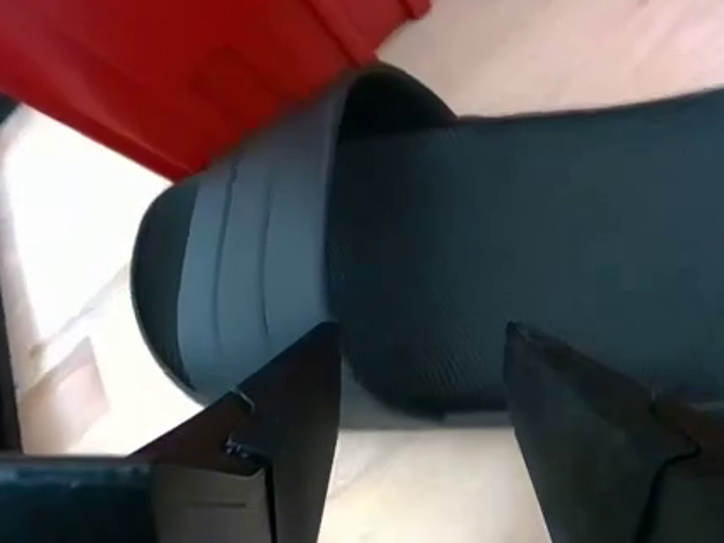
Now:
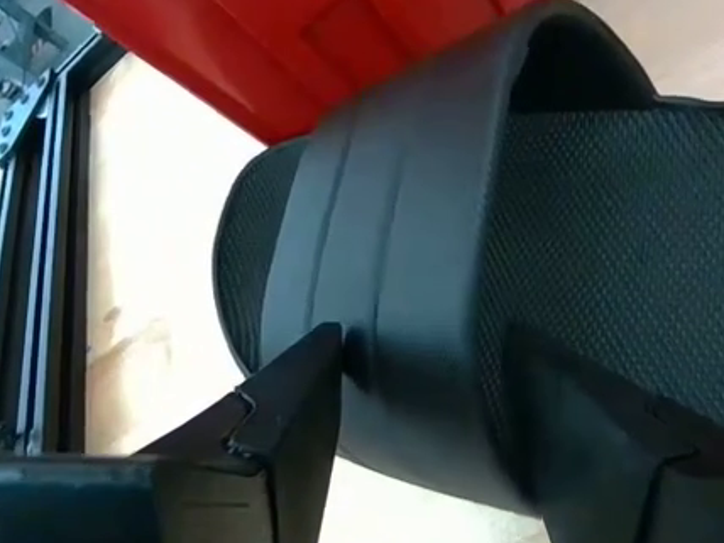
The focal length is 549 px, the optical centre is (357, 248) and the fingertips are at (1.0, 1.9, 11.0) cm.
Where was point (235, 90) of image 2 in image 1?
[133, 134]
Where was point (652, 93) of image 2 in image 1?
[449, 115]
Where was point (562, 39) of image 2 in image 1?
[376, 86]
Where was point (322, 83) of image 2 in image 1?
[211, 124]
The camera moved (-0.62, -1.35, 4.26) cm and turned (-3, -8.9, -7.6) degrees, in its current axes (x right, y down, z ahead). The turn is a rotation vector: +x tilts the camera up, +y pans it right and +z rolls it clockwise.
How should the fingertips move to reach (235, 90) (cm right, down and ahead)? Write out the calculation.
Same point in image 1: (133, 134)
Lens distortion: small, but the point shifts too little to triangulate reliably
Estimated depth ≈ 17.4 cm
Right of the camera = (x − centre x) × depth ÷ focal length = (235 − 357) × 17.4 ÷ 549 = -3.9 cm
Down from the camera = (y − centre y) × depth ÷ focal length = (90 − 248) × 17.4 ÷ 549 = -5.0 cm
Offset = (right, down, depth) − fingertips = (-3.9, -5.0, 17.4) − (1.0, 1.9, 11.0) = (-4.9, -6.9, 6.4) cm
Between the fingers? no
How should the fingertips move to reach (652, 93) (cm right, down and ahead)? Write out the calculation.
Same point in image 1: (449, 115)
Lens distortion: small
Corrected for the turn = (449, 115) rotated by (3, 8.9, 7.6) degrees = (562, 98)
Disparity in x = 562 − 652 = -90 px
Pixels from centre = 562 − 357 = 205 px
Depth = (focal length × move right − pixels from centre × move ahead) ÷ disparity = (549 × (-0.62) − 205 × 4.26) ÷ (-90) = (-340.38 − 873.3) ÷ (-90) = -1213.68 ÷ (-90) = 13.5 cm
Right of the camera = (x − centre x) × depth ÷ focal length = (652 − 357) × 13.5 ÷ 549 = 7.3 cm
Down from the camera = (y − centre y) × depth ÷ focal length = (93 − 248) × 13.5 ÷ 549 = -3.8 cm
Offset = (right, down, depth) − fingertips = (7.3, -3.8, 13.5) − (1.0, 1.9, 11.0) = (6.3, -5.7, 2.5) cm
Between the fingers? no
